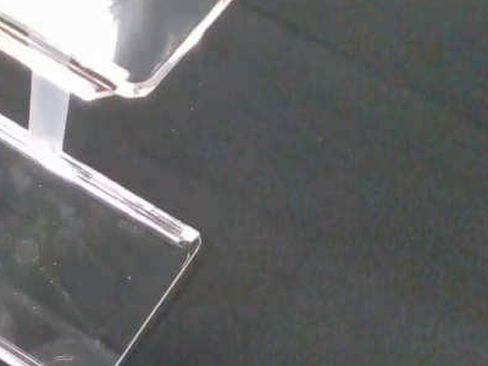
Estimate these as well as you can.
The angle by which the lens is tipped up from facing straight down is 36°.
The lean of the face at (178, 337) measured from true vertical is 90°.
